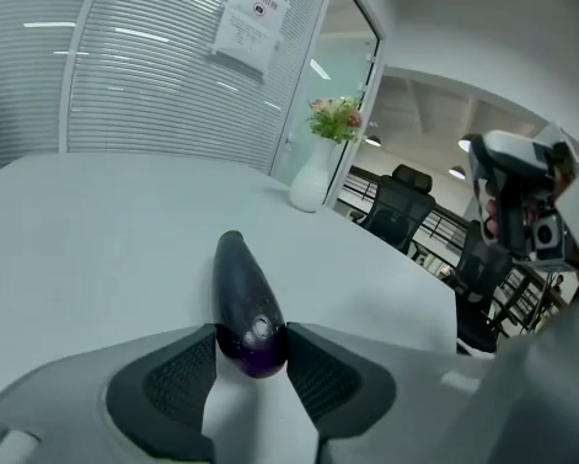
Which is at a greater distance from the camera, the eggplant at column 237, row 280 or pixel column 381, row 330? pixel column 381, row 330
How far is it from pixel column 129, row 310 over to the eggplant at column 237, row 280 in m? 0.115 m
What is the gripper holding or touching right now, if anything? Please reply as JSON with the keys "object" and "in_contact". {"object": "eggplant", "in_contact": true}
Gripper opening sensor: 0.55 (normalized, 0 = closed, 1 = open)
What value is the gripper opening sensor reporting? 0.55
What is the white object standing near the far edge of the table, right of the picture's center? A white vase with flowers
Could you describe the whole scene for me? A gripper with dark fingers is at a dark purple eggplant on a white table, with a white vase of flowers near the table's far edge. Behind the table is a glass partition with blinds and a sheet of paper on it. To the right are black office chairs, hanging lamps and part of another device.
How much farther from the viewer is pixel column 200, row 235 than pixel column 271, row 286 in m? 0.038 m
